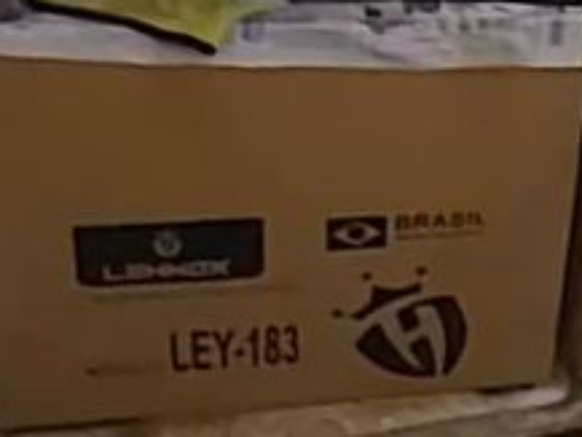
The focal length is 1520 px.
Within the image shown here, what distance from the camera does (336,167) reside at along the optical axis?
131.0 cm

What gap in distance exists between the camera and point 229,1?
1205 millimetres

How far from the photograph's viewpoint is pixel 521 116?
1288 millimetres

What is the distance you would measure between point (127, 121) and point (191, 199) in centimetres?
9.6

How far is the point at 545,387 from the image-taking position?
150.1cm

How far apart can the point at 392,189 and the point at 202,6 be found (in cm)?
24.6

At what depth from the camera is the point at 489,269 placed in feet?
4.541

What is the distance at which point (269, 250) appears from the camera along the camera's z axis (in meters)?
1.365

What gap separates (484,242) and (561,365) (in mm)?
200

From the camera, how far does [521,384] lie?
4.868 feet

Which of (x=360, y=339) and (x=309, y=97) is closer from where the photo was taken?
(x=309, y=97)

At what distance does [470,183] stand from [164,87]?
0.915 ft

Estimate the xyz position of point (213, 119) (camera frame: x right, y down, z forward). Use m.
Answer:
(-0.064, -0.083, 1.276)

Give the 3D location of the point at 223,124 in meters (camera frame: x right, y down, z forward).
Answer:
(-0.056, -0.079, 1.282)

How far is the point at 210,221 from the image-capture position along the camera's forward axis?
1.345m

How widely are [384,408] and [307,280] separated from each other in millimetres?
180

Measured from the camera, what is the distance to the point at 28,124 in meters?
1.278

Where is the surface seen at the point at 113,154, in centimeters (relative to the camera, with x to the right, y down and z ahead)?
(-14.8, -5.4, 129.9)

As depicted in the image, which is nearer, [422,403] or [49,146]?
[49,146]

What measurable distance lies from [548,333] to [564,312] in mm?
28
